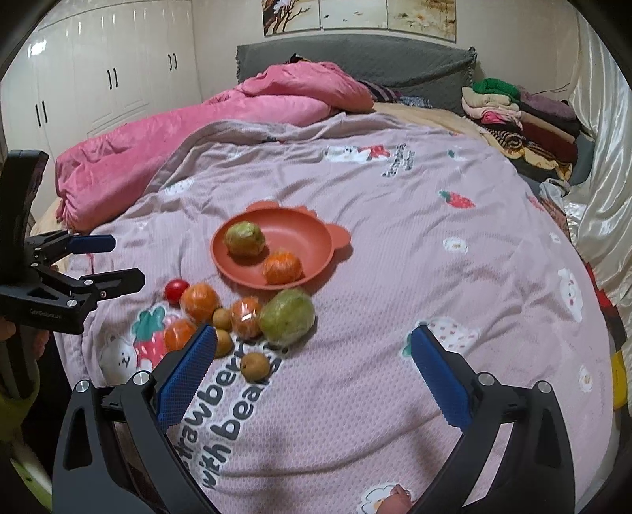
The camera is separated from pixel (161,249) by 29.1 cm.
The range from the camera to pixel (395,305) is 21.8 cm.
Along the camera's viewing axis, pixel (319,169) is 44.8 cm out.
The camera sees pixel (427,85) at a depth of 136.6 cm.
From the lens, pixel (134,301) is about 23.5 cm away.
